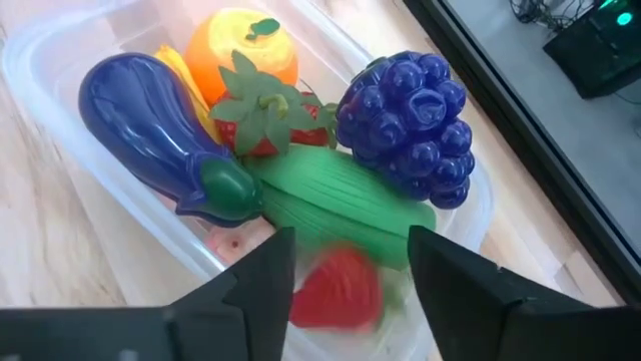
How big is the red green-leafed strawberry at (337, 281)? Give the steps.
True size: about 3.2 cm
Edge pixels: (335, 328), (339, 247)
Size in the image = sqrt((339 - 335)^2 + (328 - 247)^2) = 81 px
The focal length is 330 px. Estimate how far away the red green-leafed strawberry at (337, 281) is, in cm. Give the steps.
Distance from the camera = focal length * true size / size in the image = 330 * 3.2 / 81 = 13.0 cm
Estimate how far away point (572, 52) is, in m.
2.009
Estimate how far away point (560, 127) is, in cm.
181.5
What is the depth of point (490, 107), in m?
0.259
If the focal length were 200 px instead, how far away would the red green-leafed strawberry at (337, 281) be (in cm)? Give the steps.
Distance from the camera = focal length * true size / size in the image = 200 * 3.2 / 81 = 7.9 cm
